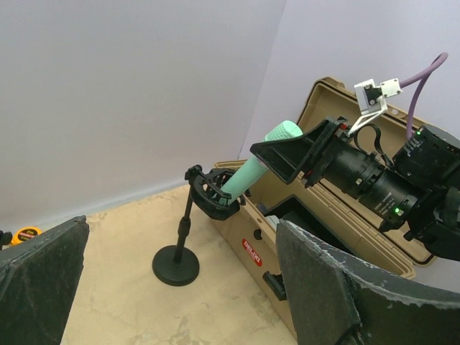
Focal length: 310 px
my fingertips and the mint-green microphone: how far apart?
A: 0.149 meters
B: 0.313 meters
B
